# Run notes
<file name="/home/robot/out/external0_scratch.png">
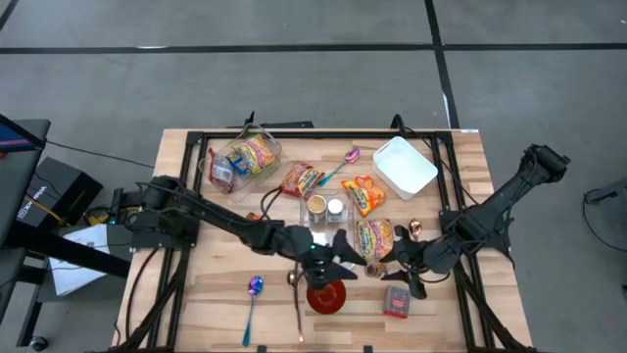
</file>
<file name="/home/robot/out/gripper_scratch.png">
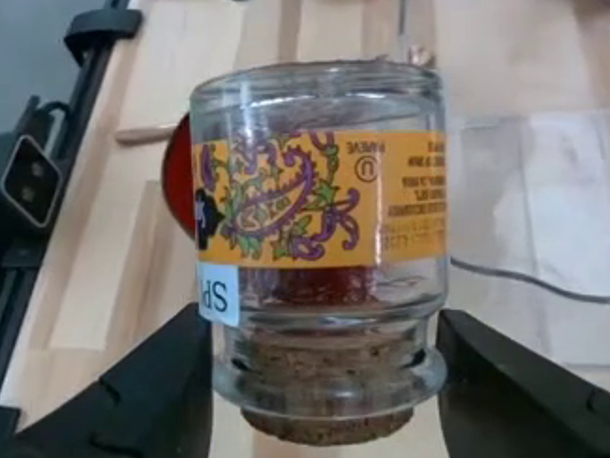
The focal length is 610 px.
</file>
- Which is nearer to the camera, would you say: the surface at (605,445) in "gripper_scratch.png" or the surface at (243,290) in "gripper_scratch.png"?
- The surface at (605,445) in "gripper_scratch.png".
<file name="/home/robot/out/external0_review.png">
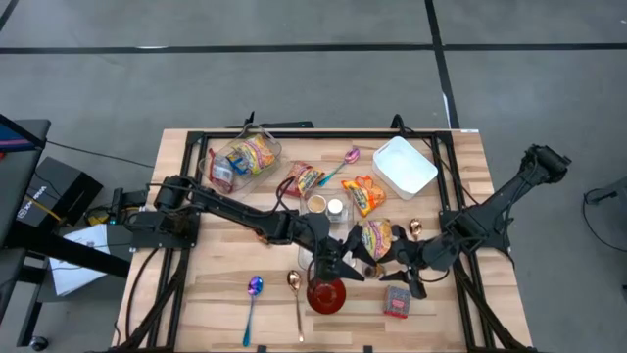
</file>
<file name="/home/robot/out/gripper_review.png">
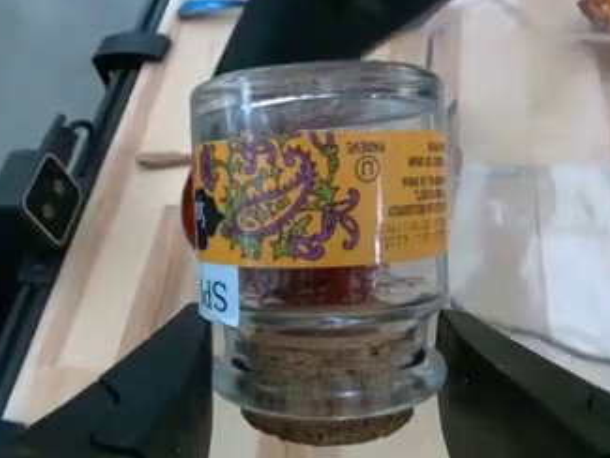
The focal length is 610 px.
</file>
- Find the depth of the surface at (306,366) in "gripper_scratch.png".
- About 8.4 cm.
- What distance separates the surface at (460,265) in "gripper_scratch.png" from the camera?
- About 31.5 cm.
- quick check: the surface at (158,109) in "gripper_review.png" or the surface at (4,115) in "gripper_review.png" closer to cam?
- The surface at (158,109) in "gripper_review.png".
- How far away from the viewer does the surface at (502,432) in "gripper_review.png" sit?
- About 7.9 cm.
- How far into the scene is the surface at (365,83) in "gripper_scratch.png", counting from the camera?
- About 8.3 cm.
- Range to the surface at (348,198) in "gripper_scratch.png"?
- About 8.2 cm.
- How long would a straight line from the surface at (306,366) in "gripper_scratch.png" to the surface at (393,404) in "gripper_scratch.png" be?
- About 1.3 cm.
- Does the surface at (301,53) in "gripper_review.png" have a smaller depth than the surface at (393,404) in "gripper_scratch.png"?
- No.
